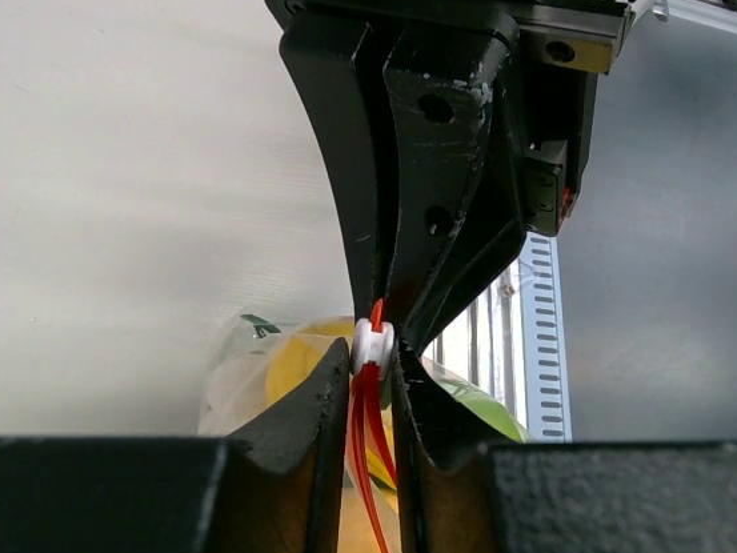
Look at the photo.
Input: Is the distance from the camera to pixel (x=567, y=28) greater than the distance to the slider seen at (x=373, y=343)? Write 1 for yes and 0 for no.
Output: 0
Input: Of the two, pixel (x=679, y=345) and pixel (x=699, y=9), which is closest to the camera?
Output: pixel (x=679, y=345)
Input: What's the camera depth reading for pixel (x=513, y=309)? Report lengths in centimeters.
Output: 44
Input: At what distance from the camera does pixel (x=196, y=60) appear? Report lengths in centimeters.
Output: 45
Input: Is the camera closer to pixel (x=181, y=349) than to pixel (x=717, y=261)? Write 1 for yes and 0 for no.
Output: 1
